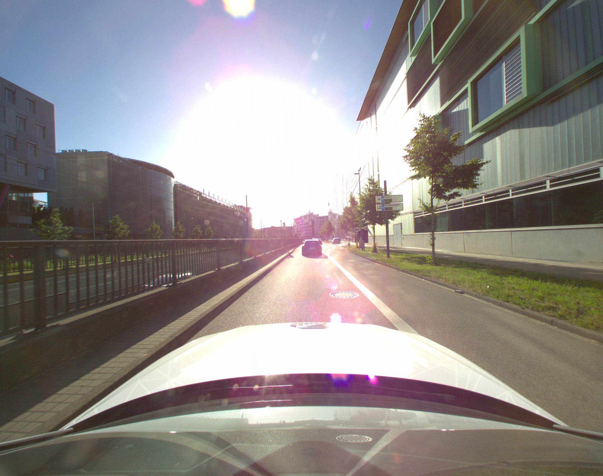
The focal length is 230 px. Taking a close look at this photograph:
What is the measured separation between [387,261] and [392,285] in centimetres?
637

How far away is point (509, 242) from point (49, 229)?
49.9 metres

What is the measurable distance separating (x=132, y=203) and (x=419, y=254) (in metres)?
69.8

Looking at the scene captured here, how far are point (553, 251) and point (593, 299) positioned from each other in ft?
25.6

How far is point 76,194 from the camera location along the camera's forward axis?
52210 millimetres

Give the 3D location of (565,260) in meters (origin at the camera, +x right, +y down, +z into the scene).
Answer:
(10.87, 0.98, 9.42)

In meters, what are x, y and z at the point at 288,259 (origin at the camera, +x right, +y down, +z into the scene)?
(-1.30, 1.65, 16.91)

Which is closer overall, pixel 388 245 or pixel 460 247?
pixel 460 247

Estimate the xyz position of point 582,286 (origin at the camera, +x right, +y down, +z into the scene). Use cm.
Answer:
(660, 118, 538)

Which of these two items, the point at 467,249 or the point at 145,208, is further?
the point at 145,208

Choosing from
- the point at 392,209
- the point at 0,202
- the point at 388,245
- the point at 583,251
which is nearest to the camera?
the point at 583,251

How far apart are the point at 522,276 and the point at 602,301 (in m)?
2.56

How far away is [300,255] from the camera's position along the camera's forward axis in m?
20.7

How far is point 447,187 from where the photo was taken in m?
10.3

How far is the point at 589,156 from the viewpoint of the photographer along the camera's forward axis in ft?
28.7

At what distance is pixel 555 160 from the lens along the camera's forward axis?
9939mm

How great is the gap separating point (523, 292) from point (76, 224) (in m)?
74.7

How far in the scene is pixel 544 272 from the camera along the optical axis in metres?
7.09

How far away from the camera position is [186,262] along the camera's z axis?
5.48m

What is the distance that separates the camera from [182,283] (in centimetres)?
510

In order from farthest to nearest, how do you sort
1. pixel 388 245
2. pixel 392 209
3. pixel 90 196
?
pixel 90 196 > pixel 388 245 > pixel 392 209

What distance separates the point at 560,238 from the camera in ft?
32.3

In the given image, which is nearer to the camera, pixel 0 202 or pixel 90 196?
pixel 0 202
